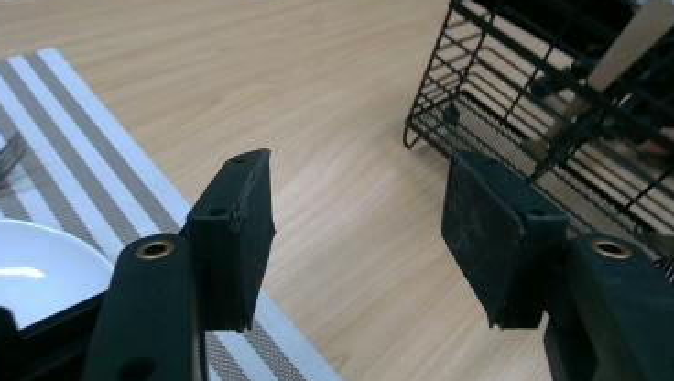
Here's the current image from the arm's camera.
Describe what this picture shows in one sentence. A black two-fingered gripper is open above a light wooden surface, with a white dish and part of a fork on a striped mat to the left and a black wire basket holding some items at the upper right.
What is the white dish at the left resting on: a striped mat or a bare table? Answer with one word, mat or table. Mat
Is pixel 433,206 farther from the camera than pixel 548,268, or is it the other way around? pixel 433,206
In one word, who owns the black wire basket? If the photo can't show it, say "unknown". Unknown
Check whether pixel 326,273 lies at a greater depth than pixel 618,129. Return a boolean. false
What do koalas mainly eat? Eucalyptus leaves
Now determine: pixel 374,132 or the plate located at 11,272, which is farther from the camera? pixel 374,132
